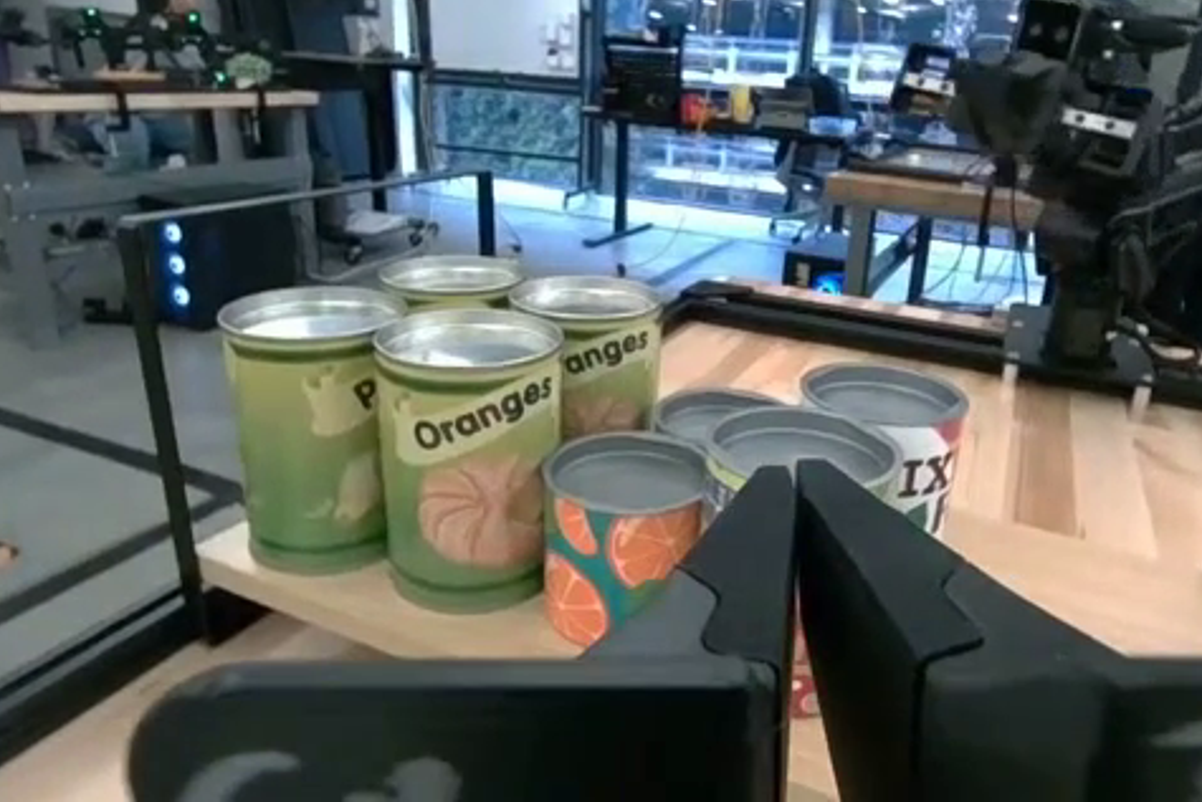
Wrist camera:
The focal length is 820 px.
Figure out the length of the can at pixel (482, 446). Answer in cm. 11.0 centimeters
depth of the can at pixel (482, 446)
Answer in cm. 28.7 centimeters
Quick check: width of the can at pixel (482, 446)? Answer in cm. 6.1 centimeters
